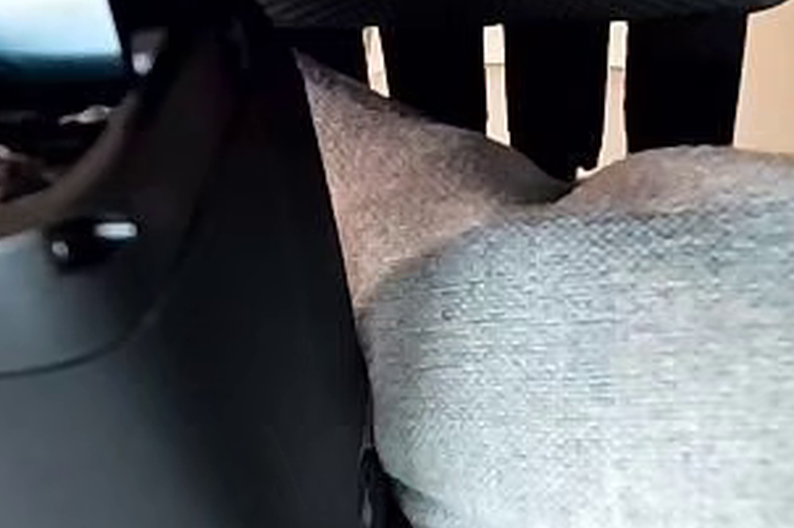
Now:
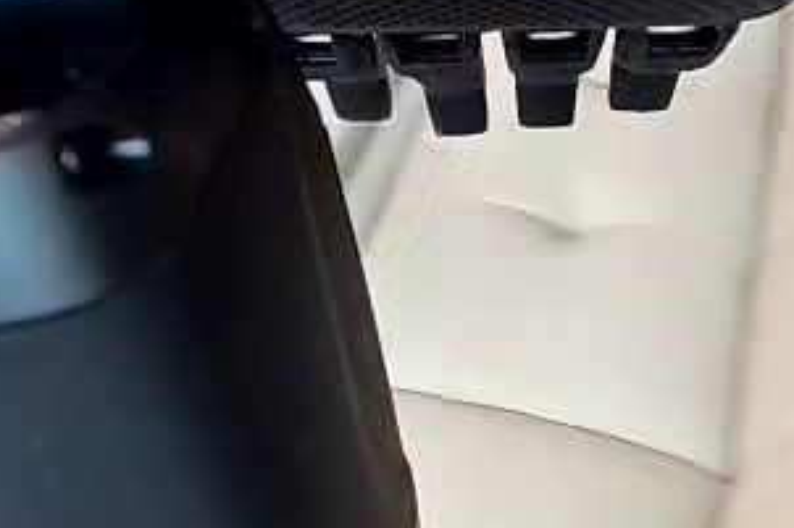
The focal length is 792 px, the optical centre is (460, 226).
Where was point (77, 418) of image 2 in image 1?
on the gripper
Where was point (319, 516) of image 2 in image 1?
on the gripper
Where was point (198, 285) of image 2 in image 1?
on the gripper
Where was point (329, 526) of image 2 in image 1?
on the gripper
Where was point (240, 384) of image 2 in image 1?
on the gripper
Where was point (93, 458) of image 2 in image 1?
on the gripper
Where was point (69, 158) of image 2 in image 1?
on the gripper
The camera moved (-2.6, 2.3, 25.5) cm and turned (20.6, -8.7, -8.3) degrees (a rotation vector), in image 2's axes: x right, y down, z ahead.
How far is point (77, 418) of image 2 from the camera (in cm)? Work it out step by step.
Same point in image 1: it moves with the camera, so can't triangulate
Estimated depth ≈ 5.3 cm
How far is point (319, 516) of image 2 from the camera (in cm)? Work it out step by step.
Same point in image 1: it moves with the camera, so can't triangulate
Estimated depth ≈ 6.5 cm
